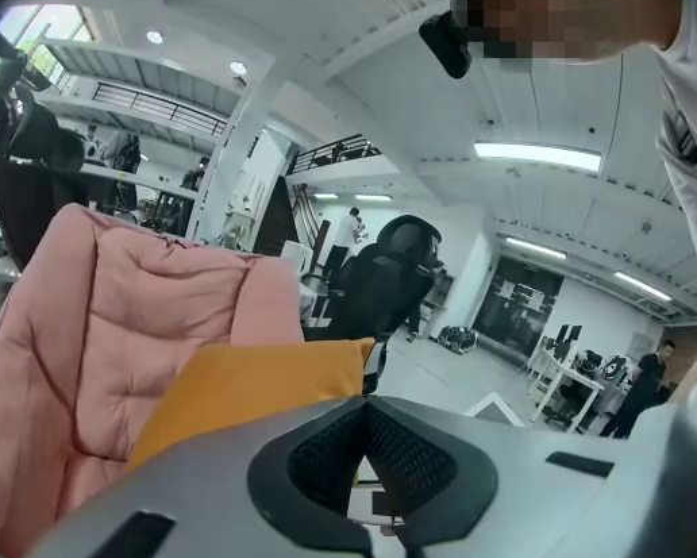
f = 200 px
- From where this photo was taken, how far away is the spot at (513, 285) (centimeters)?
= 422.4
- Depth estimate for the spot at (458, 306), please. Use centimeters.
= 372.6
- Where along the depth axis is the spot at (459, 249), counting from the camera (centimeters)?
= 348.2
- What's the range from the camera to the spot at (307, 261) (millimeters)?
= 1185
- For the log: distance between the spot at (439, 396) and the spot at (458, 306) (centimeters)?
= 228.1
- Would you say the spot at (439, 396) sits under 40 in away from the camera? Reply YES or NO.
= NO
